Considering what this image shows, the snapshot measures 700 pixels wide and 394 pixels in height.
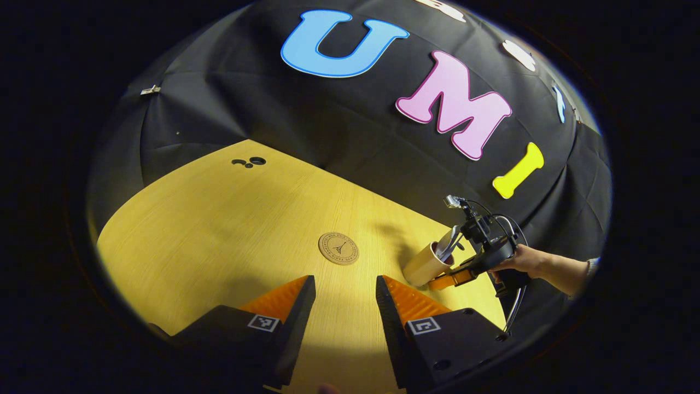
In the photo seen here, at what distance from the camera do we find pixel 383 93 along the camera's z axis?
1.278 feet

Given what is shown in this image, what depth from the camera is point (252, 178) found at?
1.326ft

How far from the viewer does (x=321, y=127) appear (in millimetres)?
490

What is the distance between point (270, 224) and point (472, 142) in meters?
0.63

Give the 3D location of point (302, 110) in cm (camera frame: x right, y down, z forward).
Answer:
(-14.5, -31.4, 44.8)

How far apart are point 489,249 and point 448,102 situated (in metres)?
0.45

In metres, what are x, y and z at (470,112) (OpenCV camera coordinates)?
(0.365, -0.311, 0.376)

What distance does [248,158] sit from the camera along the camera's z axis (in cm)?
46.0

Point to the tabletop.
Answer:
(218, 219)

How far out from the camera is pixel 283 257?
0.28m

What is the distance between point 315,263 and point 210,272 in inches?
7.45

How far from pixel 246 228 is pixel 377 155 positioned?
443mm

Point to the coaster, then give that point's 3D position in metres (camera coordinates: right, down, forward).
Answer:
(338,248), at (-0.025, 0.111, 0.355)

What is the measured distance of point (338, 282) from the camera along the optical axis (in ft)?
0.94

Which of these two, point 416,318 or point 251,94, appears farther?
point 251,94

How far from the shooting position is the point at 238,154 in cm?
45.6

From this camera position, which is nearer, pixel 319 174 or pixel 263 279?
pixel 263 279

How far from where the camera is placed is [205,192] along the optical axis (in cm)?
28.7

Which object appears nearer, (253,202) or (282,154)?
(253,202)
